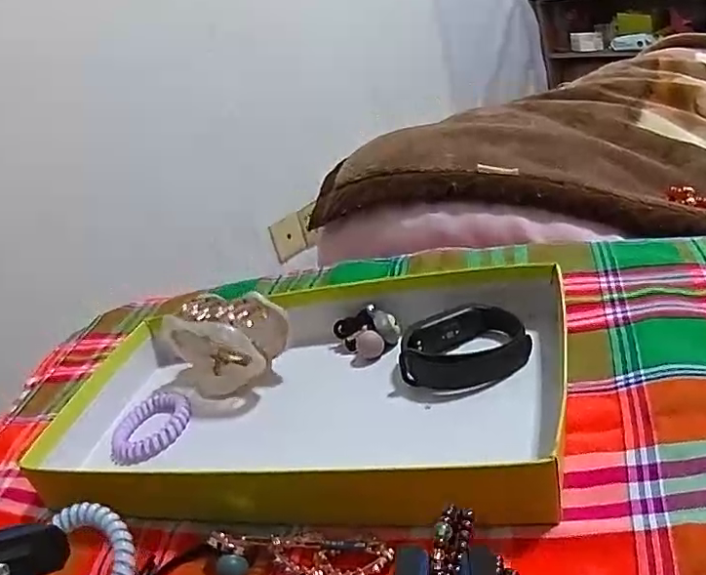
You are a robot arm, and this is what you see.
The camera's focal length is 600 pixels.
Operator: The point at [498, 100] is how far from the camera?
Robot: 1995 millimetres
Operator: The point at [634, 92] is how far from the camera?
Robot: 745 millimetres
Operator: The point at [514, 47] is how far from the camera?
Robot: 2046 millimetres
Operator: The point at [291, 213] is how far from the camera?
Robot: 1374 millimetres
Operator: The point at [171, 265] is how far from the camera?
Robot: 1154 millimetres
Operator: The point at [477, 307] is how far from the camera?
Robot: 316 millimetres
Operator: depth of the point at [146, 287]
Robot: 1118 millimetres
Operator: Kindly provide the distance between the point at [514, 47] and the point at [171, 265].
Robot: 1536 millimetres
